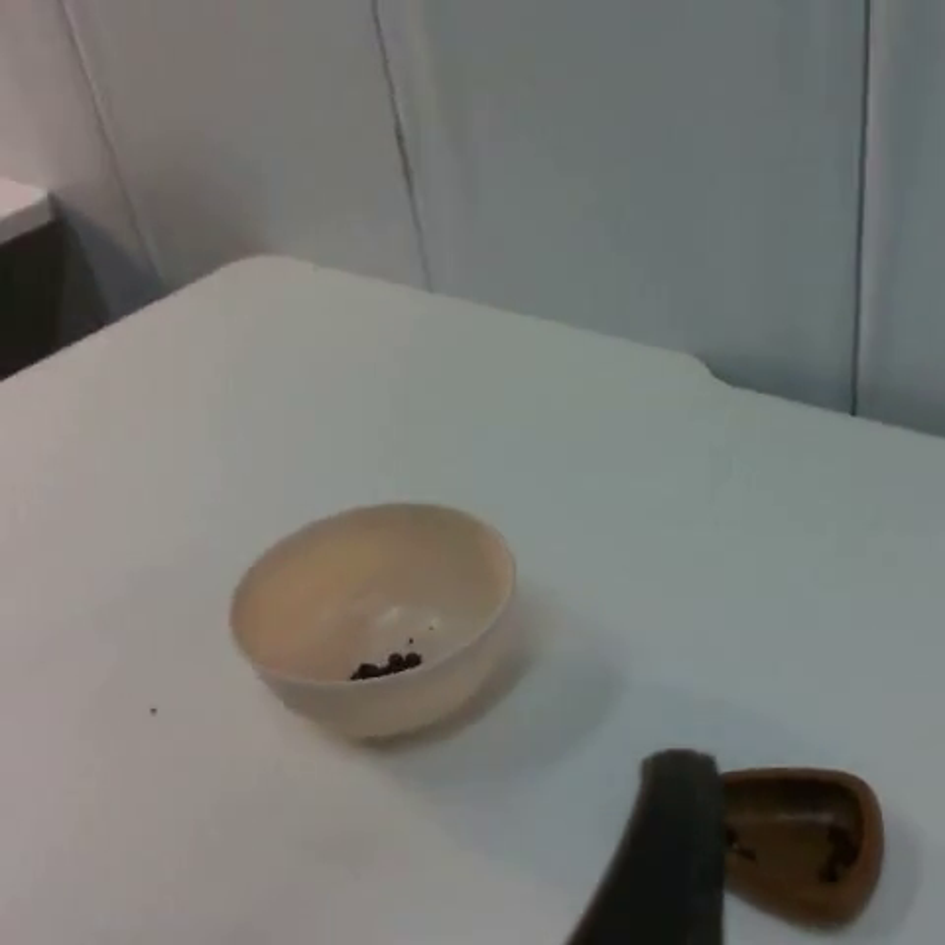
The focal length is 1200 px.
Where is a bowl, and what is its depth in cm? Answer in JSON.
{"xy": [378, 581], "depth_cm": 68.2}
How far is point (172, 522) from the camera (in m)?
0.789
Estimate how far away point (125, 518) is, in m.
0.795
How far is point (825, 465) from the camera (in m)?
0.810
